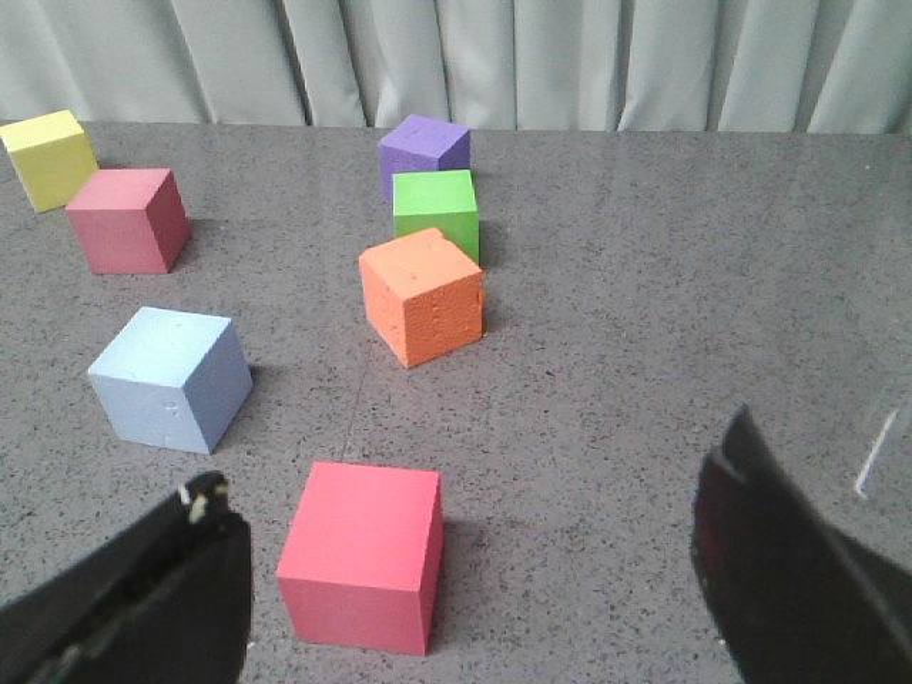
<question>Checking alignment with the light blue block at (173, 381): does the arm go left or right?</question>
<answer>left</answer>
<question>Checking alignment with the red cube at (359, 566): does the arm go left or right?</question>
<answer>left</answer>
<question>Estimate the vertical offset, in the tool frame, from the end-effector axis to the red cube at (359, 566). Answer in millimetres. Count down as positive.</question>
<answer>129</answer>
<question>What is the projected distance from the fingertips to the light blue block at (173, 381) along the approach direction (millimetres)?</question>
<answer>253</answer>
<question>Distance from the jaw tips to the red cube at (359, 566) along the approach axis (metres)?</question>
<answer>0.145</answer>
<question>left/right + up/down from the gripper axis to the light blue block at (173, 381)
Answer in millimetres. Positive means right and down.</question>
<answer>[-158, 94]</answer>
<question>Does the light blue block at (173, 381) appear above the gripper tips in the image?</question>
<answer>yes</answer>
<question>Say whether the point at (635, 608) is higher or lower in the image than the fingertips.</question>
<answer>lower</answer>
